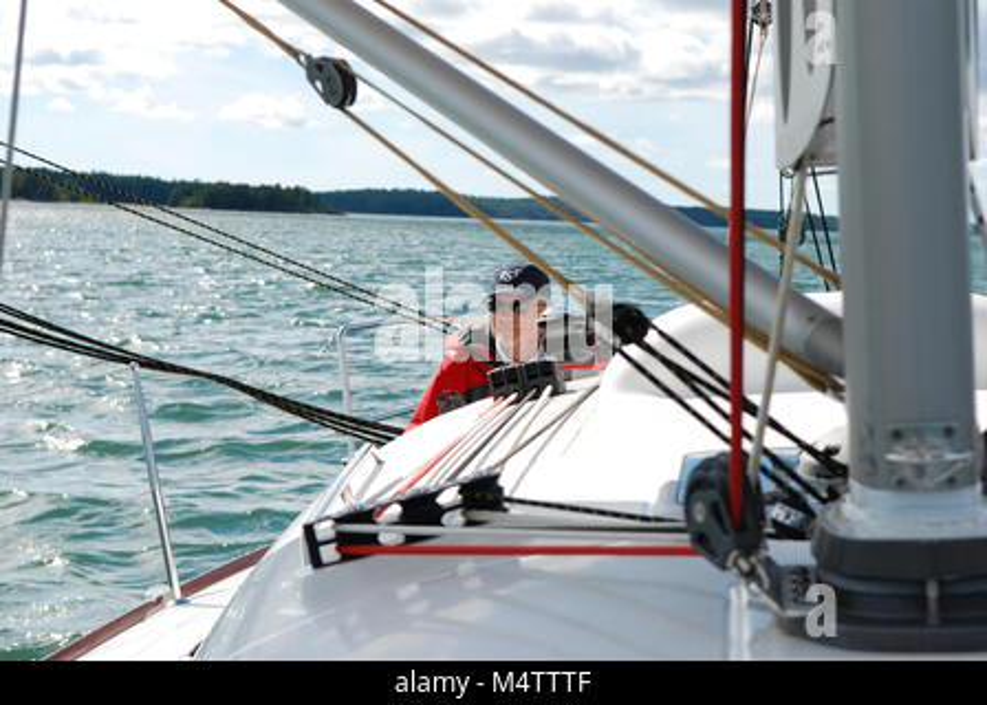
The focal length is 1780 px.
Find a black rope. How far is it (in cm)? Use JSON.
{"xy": [725, 439], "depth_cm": 350.1}
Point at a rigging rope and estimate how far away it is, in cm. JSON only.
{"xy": [778, 324], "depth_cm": 321.4}
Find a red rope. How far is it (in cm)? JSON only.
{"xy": [510, 549], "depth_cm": 357.4}
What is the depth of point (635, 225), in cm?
347.2
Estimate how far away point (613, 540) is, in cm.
356.0
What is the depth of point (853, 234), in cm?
313.0
